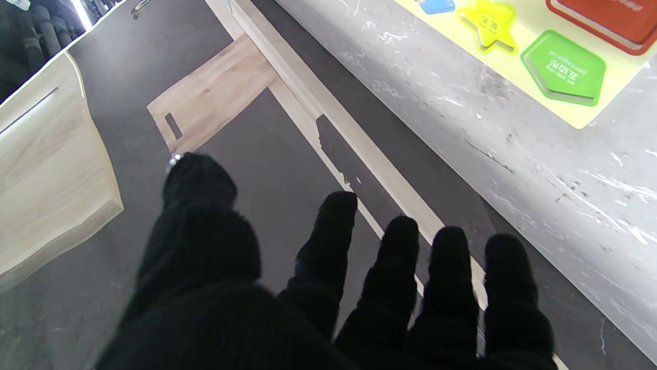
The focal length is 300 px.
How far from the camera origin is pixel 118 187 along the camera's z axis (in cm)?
64.6

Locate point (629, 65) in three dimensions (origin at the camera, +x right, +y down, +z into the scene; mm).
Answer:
(138, -55, 128)

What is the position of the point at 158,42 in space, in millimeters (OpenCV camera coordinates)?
(-438, -366, 772)

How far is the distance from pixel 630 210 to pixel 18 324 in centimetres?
97.1

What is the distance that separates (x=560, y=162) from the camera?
0.751 feet

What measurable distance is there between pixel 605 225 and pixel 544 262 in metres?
0.207

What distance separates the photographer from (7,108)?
0.799 meters

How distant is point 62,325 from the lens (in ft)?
1.940

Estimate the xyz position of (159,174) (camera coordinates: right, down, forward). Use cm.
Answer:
(-35.6, -2.2, 64.1)

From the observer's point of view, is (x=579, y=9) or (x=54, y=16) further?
(x=54, y=16)

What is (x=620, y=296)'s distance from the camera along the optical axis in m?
0.297

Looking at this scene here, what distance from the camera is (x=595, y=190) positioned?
0.215 meters

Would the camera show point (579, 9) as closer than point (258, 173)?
Yes

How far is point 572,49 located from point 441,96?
185 mm

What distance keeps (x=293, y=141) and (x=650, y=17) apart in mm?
545

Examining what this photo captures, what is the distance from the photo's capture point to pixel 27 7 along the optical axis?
7.713 feet

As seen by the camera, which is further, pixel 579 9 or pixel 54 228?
pixel 54 228

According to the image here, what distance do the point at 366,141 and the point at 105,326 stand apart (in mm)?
590

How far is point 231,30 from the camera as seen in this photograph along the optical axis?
736 mm

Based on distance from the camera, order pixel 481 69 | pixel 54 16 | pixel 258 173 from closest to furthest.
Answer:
pixel 481 69 → pixel 258 173 → pixel 54 16

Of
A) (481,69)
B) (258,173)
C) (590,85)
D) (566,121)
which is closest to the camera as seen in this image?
(590,85)

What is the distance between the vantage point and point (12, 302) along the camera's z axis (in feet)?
2.109

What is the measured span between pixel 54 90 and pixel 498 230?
104.2cm
